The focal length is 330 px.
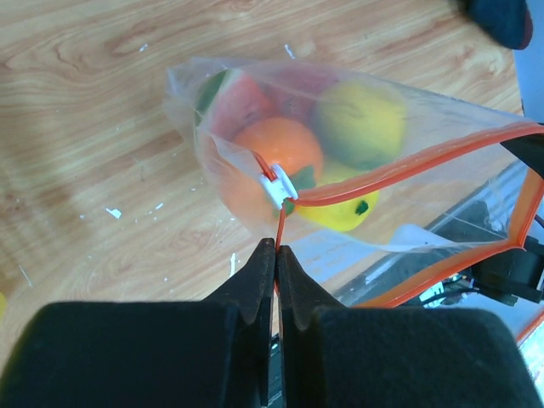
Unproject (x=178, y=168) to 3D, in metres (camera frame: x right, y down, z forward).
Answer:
(-0.101, -0.039, 0.339)

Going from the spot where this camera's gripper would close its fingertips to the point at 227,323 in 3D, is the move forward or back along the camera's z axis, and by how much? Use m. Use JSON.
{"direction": "back", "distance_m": 0.114}

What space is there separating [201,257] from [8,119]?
0.211m

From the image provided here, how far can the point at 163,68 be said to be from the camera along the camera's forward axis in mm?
319

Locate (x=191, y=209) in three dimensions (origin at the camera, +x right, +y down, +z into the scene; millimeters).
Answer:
(-90, 3, 351)

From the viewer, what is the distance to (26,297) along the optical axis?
30.1cm

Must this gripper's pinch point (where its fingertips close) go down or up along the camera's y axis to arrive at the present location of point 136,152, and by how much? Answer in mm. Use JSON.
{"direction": "up", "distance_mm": 71}

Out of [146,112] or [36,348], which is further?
[146,112]

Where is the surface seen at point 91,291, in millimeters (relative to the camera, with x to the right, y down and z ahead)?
(-183, 83, 323)

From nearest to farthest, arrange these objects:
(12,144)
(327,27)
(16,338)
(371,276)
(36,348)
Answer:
(36,348) < (12,144) < (16,338) < (327,27) < (371,276)

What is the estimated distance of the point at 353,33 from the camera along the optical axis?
1.306ft

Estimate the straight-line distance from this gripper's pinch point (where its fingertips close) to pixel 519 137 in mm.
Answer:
144

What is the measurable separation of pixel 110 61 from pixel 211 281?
242 millimetres

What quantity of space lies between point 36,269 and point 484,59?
0.635 m

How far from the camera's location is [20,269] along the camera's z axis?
0.296 metres

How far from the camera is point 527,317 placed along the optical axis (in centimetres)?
63.0

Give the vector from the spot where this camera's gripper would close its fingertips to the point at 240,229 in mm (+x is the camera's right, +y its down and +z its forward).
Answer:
(-40, 8, 229)

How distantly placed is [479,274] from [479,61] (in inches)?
12.44

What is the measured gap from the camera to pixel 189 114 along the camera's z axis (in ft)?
1.098

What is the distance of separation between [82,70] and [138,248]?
6.81 inches

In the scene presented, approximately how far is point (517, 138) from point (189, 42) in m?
0.290

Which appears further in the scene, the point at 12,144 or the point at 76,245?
the point at 76,245

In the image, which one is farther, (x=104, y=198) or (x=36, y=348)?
(x=104, y=198)

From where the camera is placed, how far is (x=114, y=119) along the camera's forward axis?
30.9 cm

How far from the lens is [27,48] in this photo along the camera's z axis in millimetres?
275

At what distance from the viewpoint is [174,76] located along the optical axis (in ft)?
1.064

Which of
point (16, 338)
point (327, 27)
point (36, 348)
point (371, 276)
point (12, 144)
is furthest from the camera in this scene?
point (371, 276)
